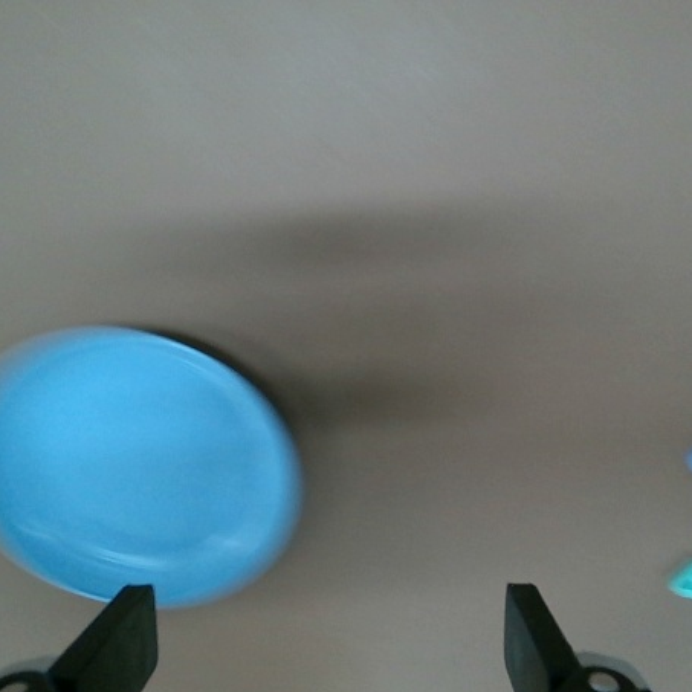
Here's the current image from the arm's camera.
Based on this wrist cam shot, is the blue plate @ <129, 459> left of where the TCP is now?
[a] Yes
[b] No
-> a
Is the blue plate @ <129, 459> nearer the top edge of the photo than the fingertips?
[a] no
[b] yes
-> b
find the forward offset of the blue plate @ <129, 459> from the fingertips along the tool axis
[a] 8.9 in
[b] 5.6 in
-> a
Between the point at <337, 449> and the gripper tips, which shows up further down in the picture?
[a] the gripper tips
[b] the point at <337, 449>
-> a
